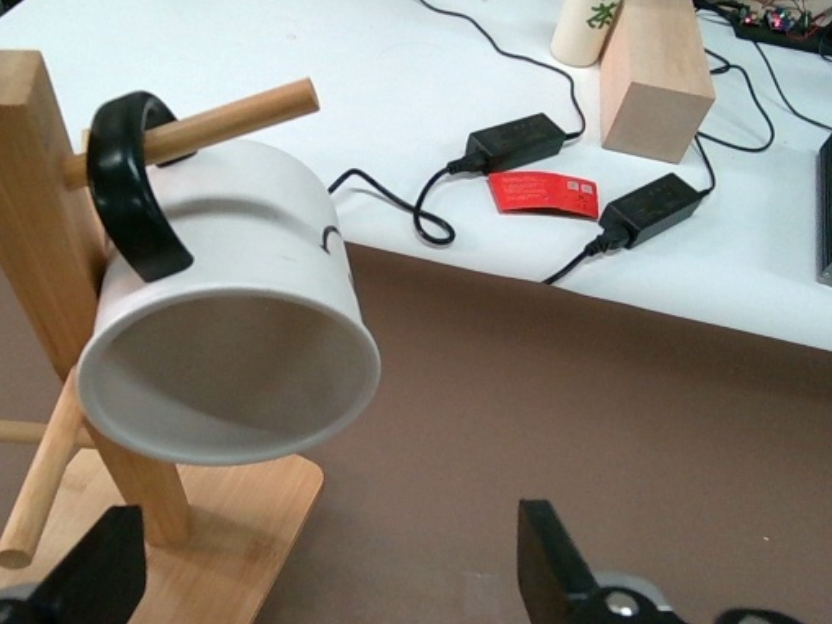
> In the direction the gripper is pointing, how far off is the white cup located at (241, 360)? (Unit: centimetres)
8.7 centimetres
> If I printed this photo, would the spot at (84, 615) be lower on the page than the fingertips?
Yes
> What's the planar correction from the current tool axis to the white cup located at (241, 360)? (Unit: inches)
Left: 1.7 inches and up: 0.9 inches
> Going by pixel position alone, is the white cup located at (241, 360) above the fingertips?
Yes
